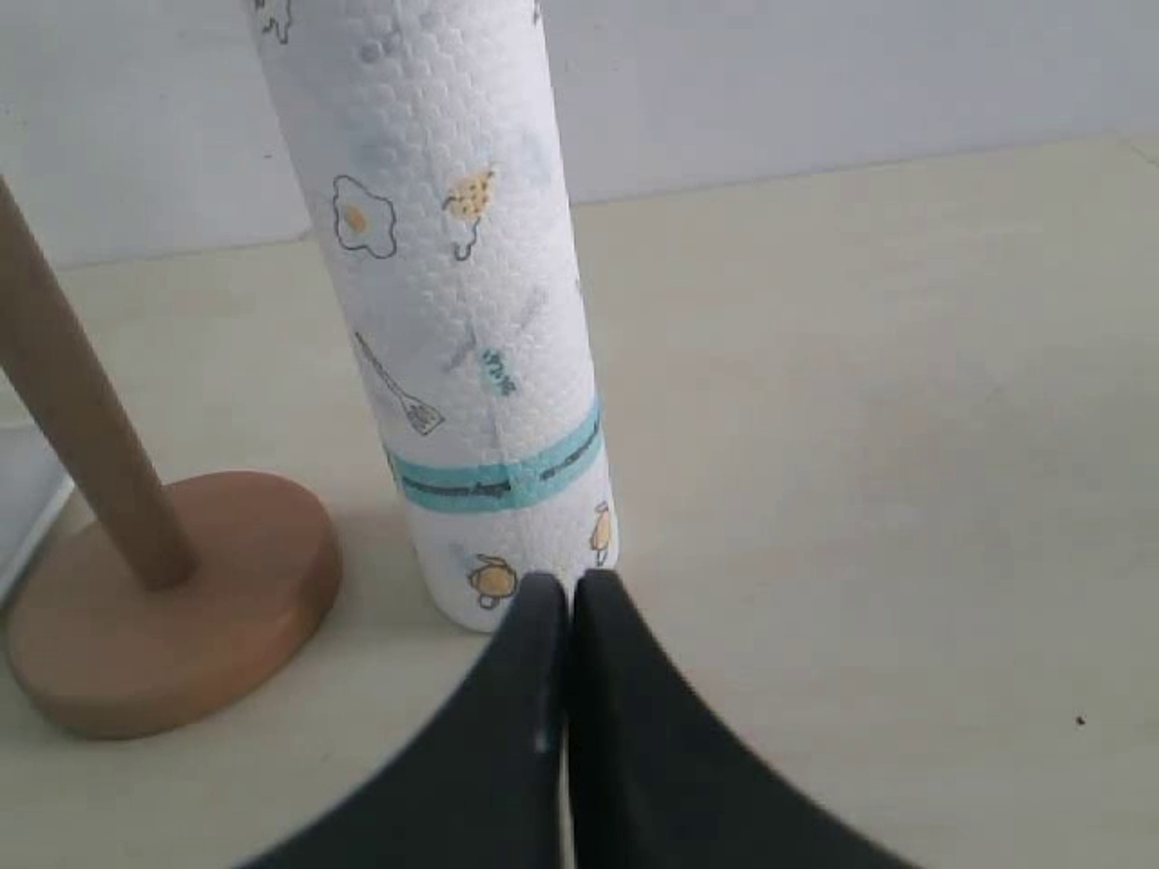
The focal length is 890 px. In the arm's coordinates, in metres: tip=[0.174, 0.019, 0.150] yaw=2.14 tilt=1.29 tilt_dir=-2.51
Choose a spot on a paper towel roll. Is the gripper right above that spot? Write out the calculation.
Paper towel roll: at (417, 109)
Spot straight below the gripper: below the picture
Gap right in the picture ≈ -0.038 m
Gap up in the picture ≈ 0.157 m
Picture right, in the arm's axes = (cos(yaw), sin(yaw)) = (cos(2.14), sin(2.14)) = (-0.539, 0.842)
Picture up, in the arm's axes = (-sin(yaw), cos(yaw)) = (-0.842, -0.539)
Move = gap right × picture right + gap up × picture up = -0.038 × (-0.539, 0.842) + 0.157 × (-0.842, -0.539) = (-0.112, -0.117) m
New position = tip + move = (0.174, 0.019) + (-0.112, -0.117) = (0.062, -0.098) m
Distance to move = √((-0.112)² + (-0.117)²) = 0.162 m
Lined up (within 0.02 m)? 0.162 ≥ 0.02, so no
